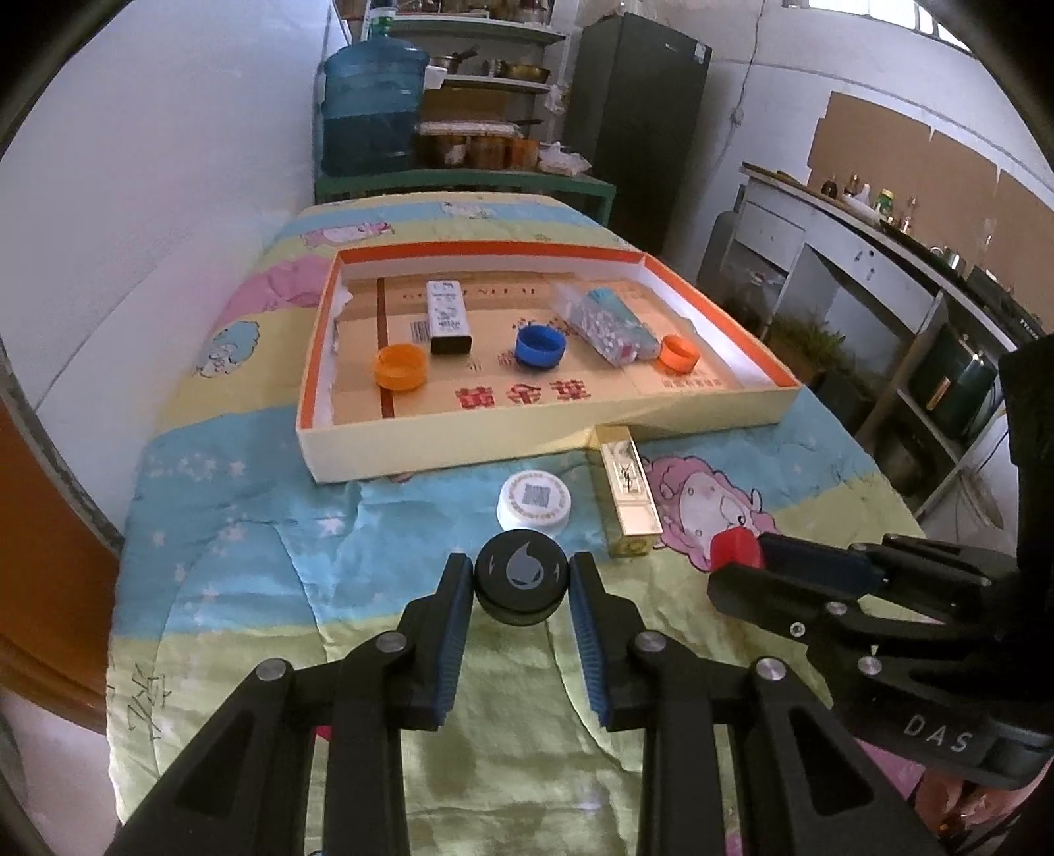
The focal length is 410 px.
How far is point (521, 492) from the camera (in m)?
0.162
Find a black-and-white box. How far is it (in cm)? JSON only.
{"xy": [448, 316], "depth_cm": 24.0}
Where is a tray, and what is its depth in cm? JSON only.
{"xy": [460, 444], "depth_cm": 17.0}
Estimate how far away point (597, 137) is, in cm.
148.3
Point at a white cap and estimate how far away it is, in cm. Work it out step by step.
Position in the image: (533, 500)
Opposite edges: (499, 496), (571, 507)
Apparent size = √((571 - 499)² + (507 - 496)²) = 73 px
True size ≈ 2.9 cm
Distance = focal length · true size / apparent size = 410 · 2.9 / 73 = 16.3 cm
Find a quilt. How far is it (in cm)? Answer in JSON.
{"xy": [230, 560], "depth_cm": 13.0}
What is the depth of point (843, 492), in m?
0.209
